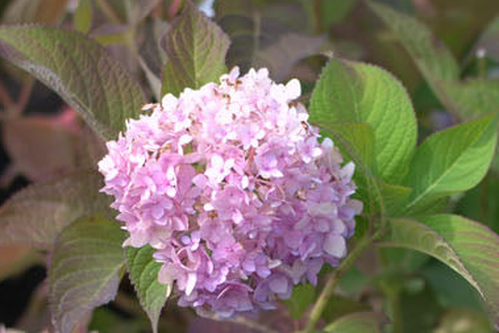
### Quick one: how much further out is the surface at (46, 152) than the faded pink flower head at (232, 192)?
38.1 centimeters

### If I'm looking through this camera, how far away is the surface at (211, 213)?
118.7 centimeters

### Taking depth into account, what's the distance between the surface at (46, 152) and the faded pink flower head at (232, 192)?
41.0 centimeters

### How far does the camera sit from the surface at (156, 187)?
118.3 centimeters

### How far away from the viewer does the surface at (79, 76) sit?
127.6 centimeters

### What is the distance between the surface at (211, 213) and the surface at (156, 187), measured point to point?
3.1 centimeters

